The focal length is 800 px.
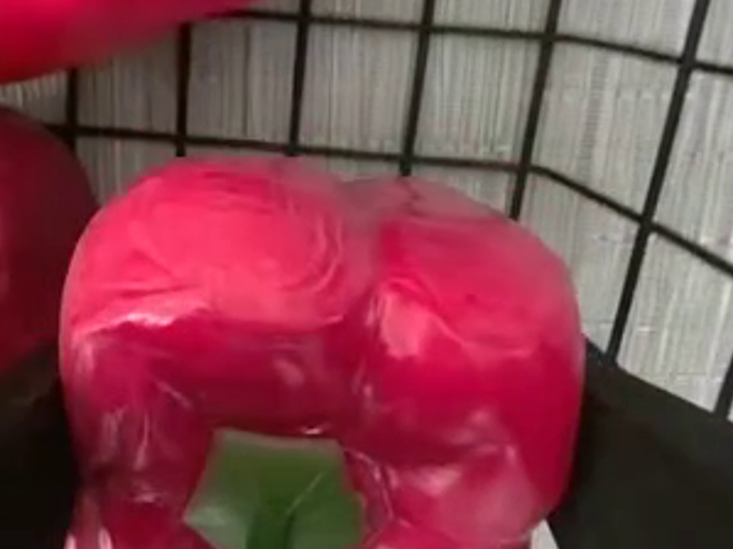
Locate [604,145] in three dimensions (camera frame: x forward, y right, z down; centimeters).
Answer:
(17.9, 5.0, -2.8)

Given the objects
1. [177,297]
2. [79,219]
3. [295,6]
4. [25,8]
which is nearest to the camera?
[177,297]

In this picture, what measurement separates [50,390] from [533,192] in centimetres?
12.5

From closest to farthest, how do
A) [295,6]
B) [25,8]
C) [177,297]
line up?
[177,297]
[25,8]
[295,6]

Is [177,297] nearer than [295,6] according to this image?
Yes

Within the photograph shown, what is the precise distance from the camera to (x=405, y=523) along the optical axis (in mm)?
87

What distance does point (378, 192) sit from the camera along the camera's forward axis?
94 mm

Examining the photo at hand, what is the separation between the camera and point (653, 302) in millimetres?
194

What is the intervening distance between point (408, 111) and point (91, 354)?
110 millimetres

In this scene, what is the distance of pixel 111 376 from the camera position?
0.077 meters

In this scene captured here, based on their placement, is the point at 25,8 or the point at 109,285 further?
the point at 25,8

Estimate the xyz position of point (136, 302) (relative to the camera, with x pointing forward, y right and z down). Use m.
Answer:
(0.075, -0.022, 0.003)

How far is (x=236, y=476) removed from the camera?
0.080m

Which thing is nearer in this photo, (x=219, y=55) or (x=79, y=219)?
(x=79, y=219)

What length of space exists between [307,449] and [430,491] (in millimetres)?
13

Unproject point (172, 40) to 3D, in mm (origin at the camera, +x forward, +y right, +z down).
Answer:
(161, -41, -49)

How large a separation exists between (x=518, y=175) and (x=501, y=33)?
3.1cm

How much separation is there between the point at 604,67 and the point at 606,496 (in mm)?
108

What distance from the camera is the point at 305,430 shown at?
0.081 m

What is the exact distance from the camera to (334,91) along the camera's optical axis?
16.9 cm

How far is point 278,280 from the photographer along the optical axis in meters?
0.077

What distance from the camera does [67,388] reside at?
84 mm

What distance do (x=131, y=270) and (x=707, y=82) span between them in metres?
0.141
